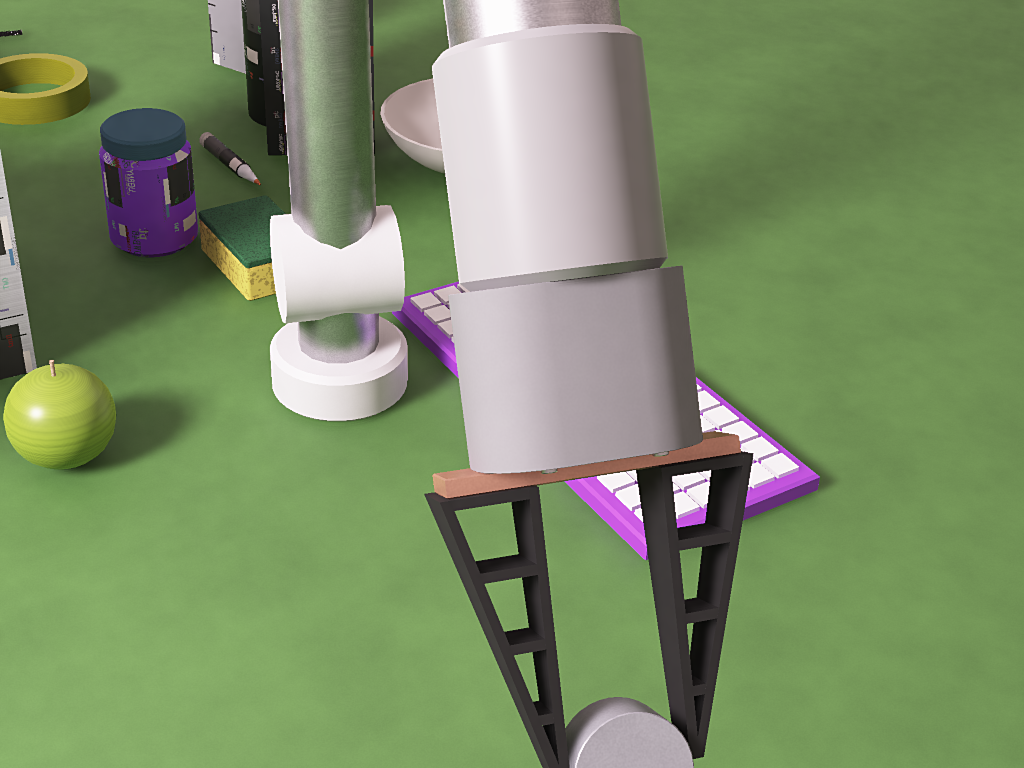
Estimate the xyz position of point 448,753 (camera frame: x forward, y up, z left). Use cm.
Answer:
(74.5, -18.1, 3.1)

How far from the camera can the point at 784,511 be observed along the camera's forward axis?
0.91 m

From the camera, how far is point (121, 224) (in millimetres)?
1107

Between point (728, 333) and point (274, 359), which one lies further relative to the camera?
point (728, 333)

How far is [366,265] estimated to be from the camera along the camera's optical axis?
91.7 centimetres

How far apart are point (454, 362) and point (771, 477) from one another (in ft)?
0.75

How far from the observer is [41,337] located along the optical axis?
1.03m

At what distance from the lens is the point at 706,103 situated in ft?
4.56

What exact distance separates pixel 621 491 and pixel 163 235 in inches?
16.65

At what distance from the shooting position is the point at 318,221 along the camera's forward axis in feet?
2.97

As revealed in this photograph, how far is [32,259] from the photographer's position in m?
1.11

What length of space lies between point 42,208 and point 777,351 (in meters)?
0.57

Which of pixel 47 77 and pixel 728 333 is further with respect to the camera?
pixel 47 77

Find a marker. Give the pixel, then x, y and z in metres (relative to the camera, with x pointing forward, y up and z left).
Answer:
[227, 157], at (1.239, 0.185, 0.232)

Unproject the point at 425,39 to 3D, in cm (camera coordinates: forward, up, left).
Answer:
(148.8, 33.7, 8.5)

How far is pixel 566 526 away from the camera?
89.0cm

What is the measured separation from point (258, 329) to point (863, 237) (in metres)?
0.48

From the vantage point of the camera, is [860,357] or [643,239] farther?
[860,357]
